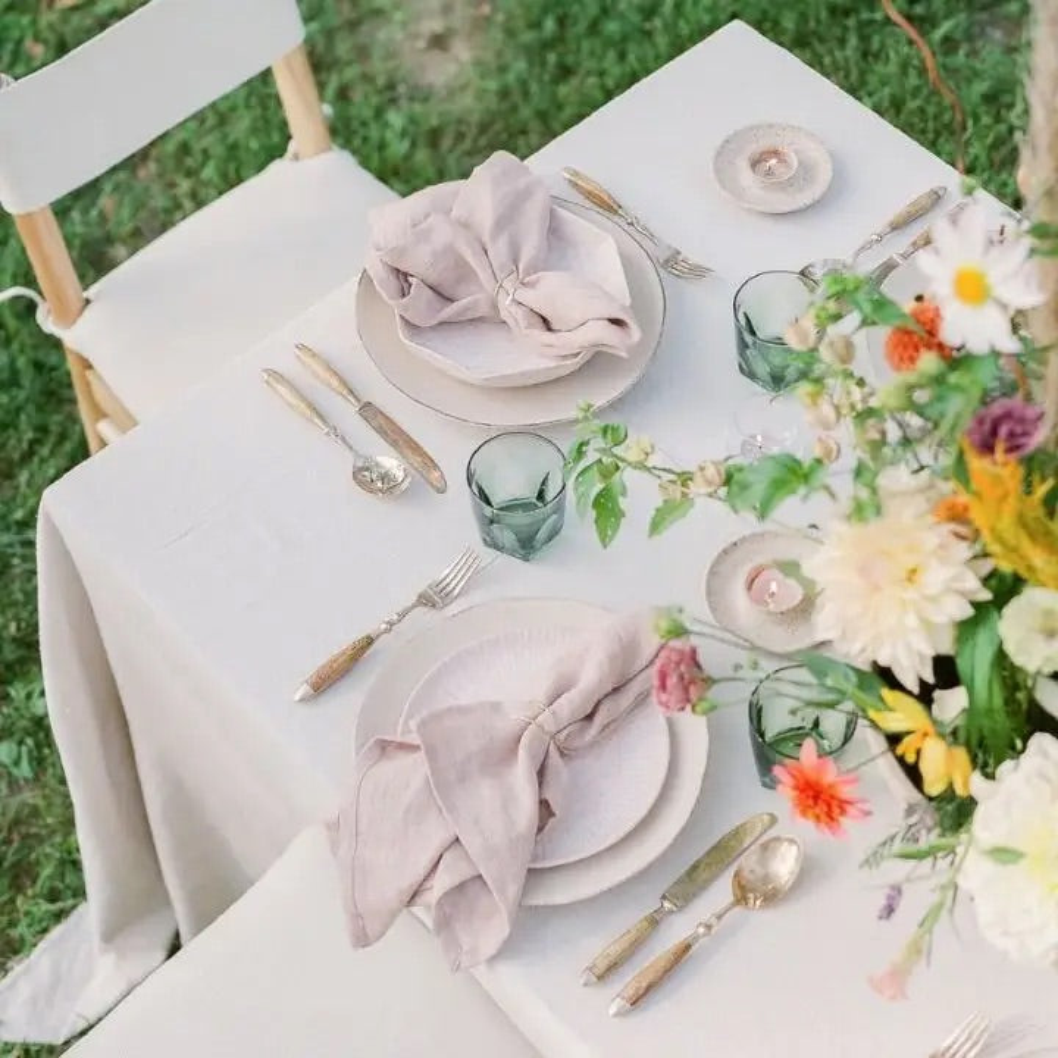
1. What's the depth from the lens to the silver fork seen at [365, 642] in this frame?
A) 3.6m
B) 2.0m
B) 2.0m
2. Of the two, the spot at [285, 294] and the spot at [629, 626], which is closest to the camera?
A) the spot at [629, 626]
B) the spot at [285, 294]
A) the spot at [629, 626]
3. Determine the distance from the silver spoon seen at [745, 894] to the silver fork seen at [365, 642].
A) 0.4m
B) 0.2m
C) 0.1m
A) 0.4m
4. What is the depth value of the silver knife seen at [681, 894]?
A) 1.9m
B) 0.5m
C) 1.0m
A) 1.9m
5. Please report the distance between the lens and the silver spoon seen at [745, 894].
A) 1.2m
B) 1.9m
B) 1.9m
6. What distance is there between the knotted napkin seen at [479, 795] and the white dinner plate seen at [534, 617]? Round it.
0.2m
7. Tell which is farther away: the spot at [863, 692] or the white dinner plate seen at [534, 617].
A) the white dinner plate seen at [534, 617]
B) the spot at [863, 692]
A) the white dinner plate seen at [534, 617]
